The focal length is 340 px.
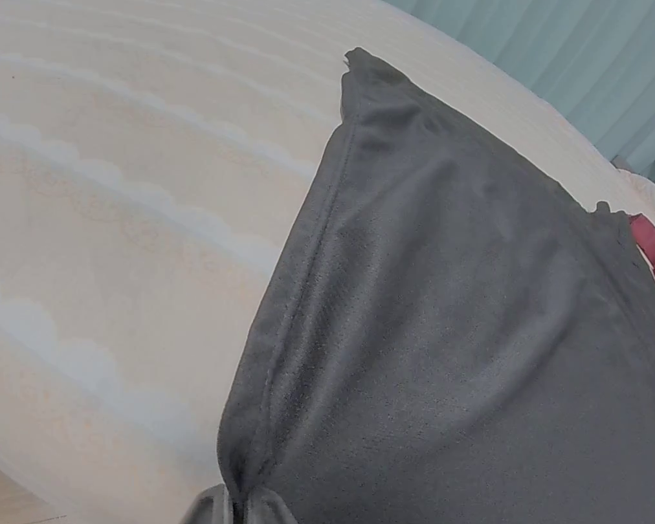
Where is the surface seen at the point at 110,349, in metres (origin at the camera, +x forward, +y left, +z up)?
(0.093, 0.072, -0.028)

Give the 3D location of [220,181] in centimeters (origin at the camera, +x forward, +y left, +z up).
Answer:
(16.4, 5.2, 4.2)

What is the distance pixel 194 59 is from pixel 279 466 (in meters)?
0.298

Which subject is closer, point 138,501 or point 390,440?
point 138,501

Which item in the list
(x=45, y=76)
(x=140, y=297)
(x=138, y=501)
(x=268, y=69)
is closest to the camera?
(x=138, y=501)

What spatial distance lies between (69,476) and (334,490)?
9.2 centimetres

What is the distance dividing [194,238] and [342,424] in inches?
3.74

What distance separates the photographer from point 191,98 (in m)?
0.205

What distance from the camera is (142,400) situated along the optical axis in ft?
0.295

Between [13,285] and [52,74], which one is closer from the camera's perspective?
[13,285]

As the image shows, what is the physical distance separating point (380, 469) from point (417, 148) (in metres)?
0.220

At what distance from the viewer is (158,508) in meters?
0.082

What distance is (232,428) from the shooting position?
0.095 metres

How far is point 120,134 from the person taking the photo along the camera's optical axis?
15.8cm

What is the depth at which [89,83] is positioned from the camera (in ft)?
0.591

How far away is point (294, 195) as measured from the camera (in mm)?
181

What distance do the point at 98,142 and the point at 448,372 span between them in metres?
0.204

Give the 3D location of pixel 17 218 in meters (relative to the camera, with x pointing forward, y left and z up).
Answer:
(0.102, 0.126, 0.024)

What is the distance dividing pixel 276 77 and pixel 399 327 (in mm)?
235

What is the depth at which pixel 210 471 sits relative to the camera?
0.295 ft

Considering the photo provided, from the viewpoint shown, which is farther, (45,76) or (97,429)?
(45,76)

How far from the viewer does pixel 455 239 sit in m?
0.206

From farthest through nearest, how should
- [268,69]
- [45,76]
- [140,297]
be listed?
[268,69], [45,76], [140,297]
